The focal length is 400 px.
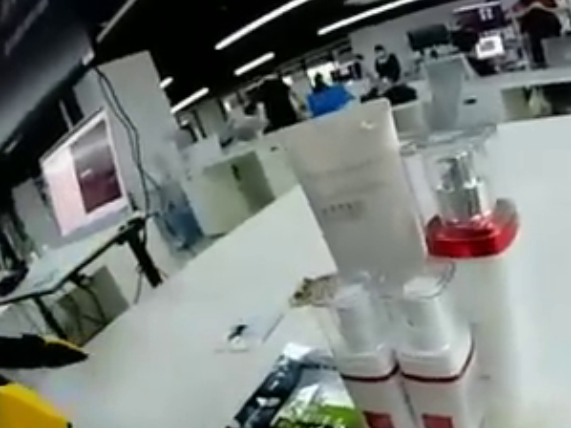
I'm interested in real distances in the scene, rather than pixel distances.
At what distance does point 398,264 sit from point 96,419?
38.1 centimetres

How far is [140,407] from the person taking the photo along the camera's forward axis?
1.194 feet

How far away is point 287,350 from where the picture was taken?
0.358 m

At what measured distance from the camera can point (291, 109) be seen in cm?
437.5

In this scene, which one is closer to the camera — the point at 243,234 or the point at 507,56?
the point at 243,234

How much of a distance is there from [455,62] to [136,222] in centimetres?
310.2

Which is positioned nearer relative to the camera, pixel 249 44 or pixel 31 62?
pixel 31 62

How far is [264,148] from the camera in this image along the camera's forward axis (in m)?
3.238

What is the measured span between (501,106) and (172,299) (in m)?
2.184

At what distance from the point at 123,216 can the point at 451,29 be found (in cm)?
481.2

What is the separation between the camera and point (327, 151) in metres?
0.192

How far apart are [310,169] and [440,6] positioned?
5.387 metres

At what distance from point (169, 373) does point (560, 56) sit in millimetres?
3748

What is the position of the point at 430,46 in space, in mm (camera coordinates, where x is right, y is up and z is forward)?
(1702, 2165, 4544)

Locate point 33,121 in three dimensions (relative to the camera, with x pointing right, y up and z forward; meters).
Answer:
(-0.556, 0.231, 0.758)

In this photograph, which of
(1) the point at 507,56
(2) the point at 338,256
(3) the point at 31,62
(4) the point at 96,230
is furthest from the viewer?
(1) the point at 507,56

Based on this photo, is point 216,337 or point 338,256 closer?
point 338,256

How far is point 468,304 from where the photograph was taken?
155mm

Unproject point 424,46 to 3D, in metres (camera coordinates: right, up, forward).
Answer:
(1.646, 2.178, 4.598)

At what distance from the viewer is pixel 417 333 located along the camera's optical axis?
0.476ft

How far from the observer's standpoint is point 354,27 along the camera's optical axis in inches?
198.55

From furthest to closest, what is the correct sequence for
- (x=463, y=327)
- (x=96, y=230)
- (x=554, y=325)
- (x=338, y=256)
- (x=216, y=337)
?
(x=96, y=230) → (x=216, y=337) → (x=554, y=325) → (x=338, y=256) → (x=463, y=327)

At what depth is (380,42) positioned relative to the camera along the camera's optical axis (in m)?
4.965
